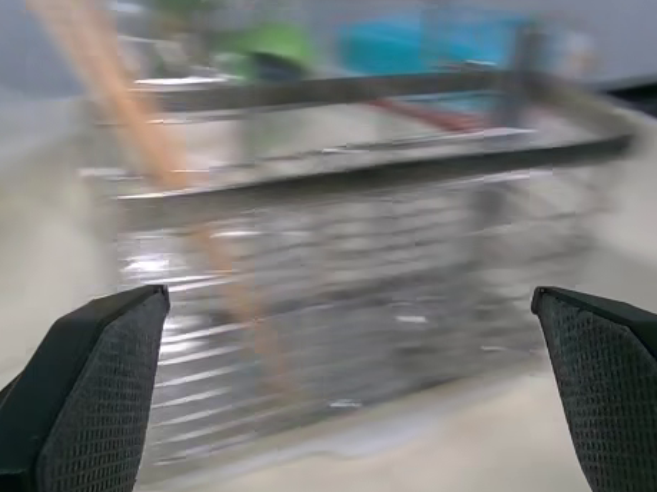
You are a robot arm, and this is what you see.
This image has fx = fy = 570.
Where in the image can you see the basket? It may not be in the frame, in which case answer 'skip'.

(374, 291)

